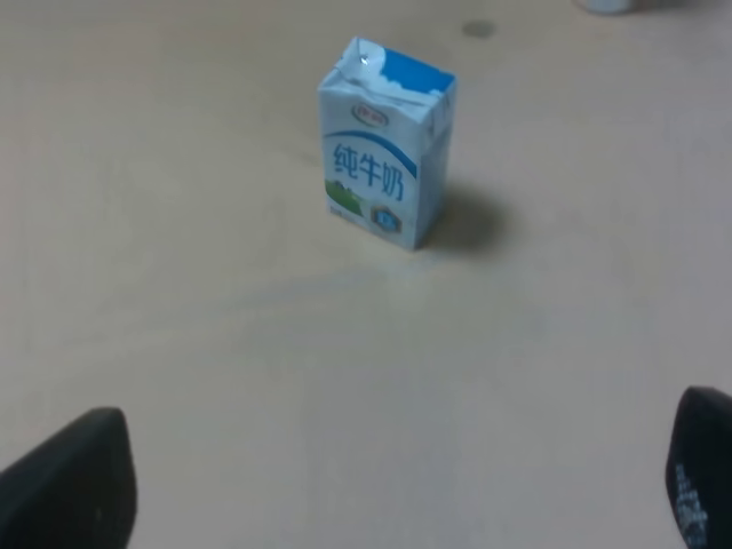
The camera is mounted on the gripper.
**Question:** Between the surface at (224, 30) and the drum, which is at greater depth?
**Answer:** No drum visible

**Question:** Guess how far the carton is from the lens. Give it in centimetres.
**Answer:** 36.1 centimetres

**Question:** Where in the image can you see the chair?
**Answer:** Not in this picture

**Question:** Depth estimate for the surface at (638, 48), please. Give it in centimetres.
**Answer:** 51.9 centimetres

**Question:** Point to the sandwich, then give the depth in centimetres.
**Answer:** Not in this picture

